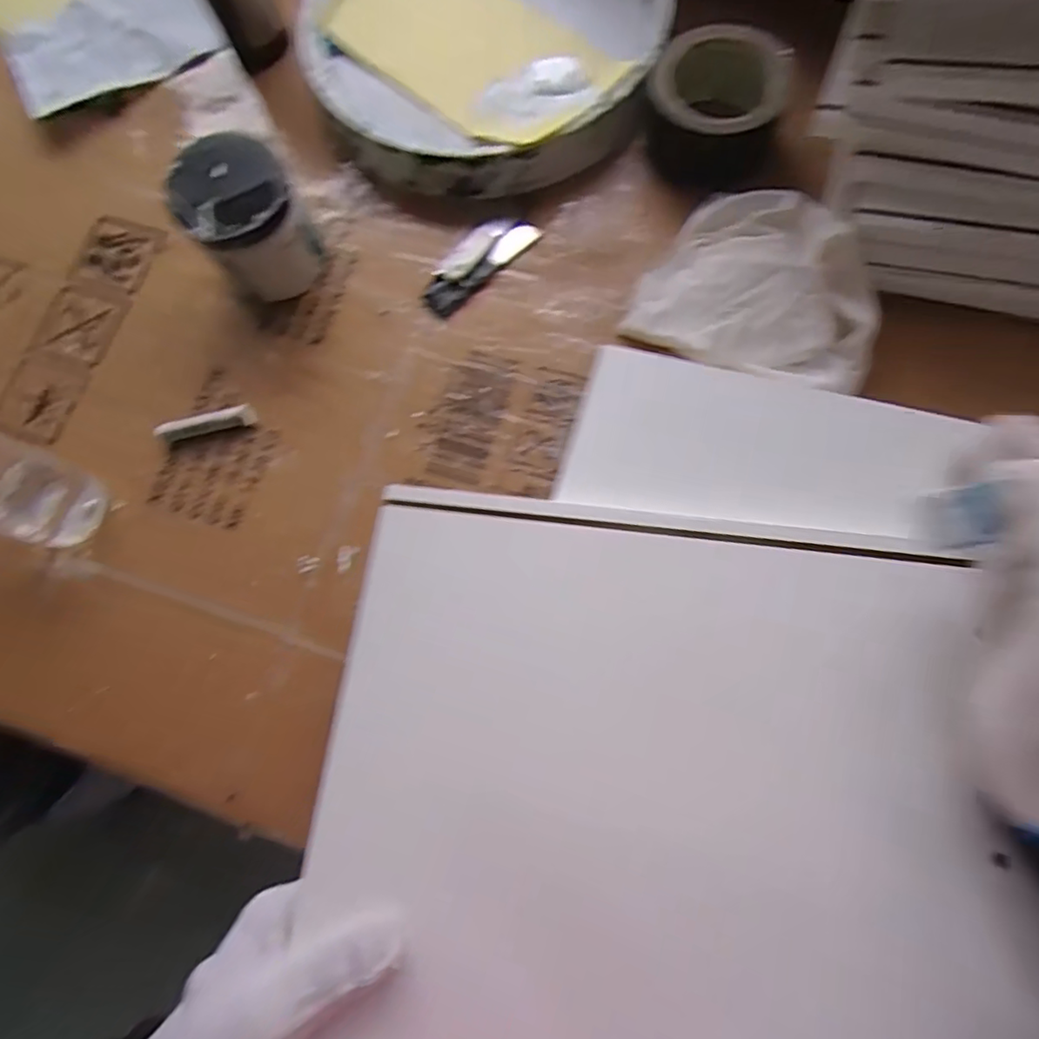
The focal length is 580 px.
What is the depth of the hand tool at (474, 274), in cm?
44.0
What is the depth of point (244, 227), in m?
0.385
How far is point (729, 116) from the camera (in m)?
0.392
